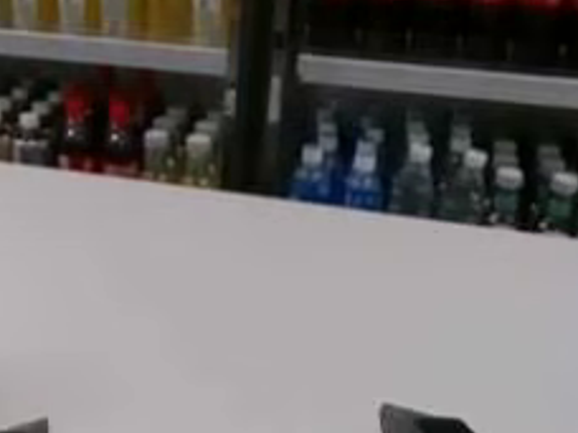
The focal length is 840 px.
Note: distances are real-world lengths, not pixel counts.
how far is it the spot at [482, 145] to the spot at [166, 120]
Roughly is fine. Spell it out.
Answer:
fifty-five centimetres
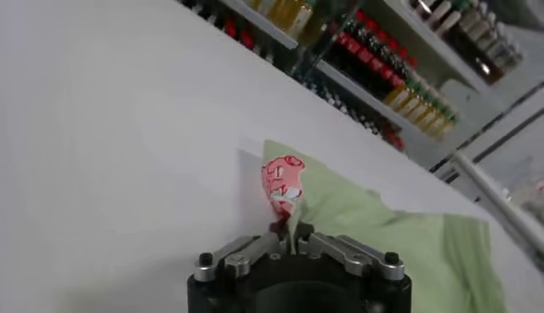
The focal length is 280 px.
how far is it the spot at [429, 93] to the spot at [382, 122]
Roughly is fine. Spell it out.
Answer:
twenty-six centimetres
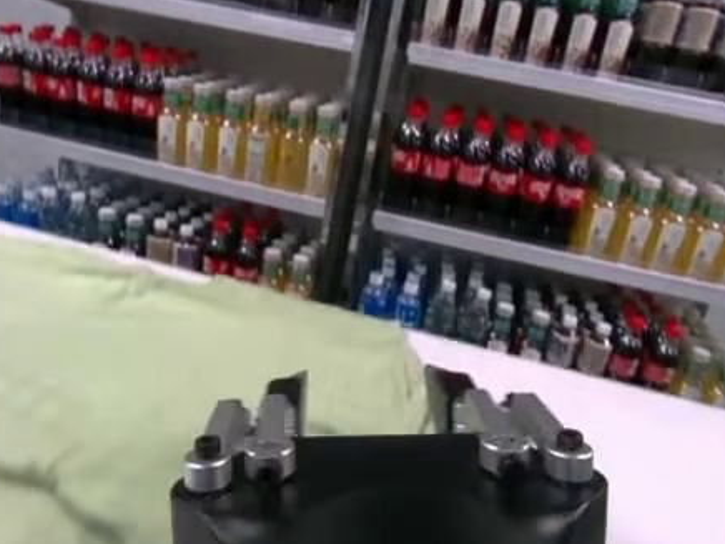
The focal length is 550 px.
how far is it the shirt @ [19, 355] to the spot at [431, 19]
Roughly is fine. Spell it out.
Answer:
one hundred three centimetres
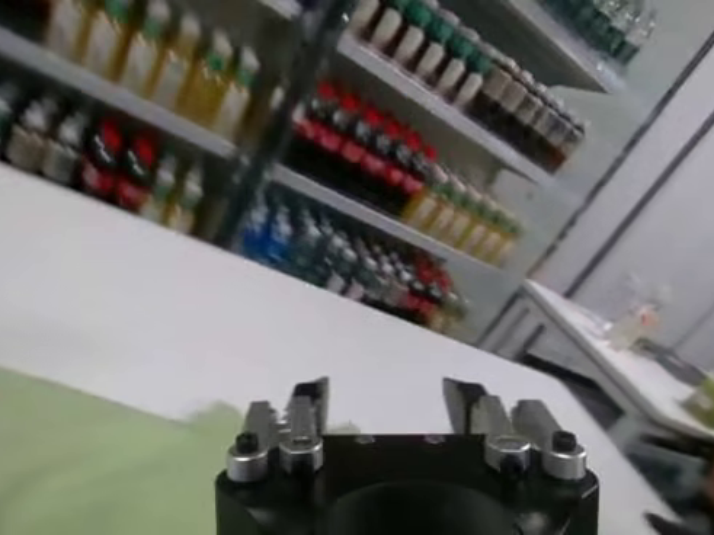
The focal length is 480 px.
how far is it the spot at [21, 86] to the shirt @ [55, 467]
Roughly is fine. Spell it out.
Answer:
one hundred twenty-three centimetres
